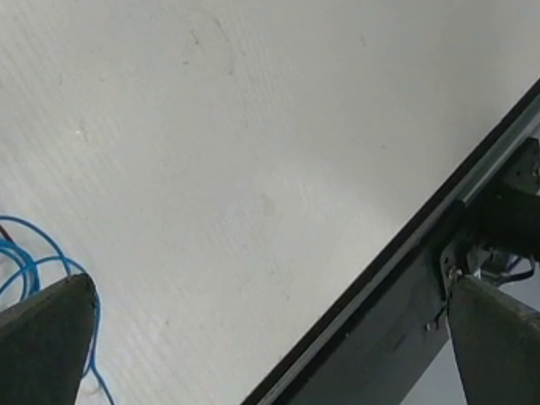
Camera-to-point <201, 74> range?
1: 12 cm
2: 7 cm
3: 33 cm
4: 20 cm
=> 3: 33 cm
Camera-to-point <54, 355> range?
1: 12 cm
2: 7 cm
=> 1: 12 cm
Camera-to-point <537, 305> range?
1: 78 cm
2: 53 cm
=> 1: 78 cm
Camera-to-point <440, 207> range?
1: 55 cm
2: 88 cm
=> 1: 55 cm
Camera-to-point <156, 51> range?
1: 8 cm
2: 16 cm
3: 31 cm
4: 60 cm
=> 3: 31 cm
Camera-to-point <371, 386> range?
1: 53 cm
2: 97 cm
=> 1: 53 cm
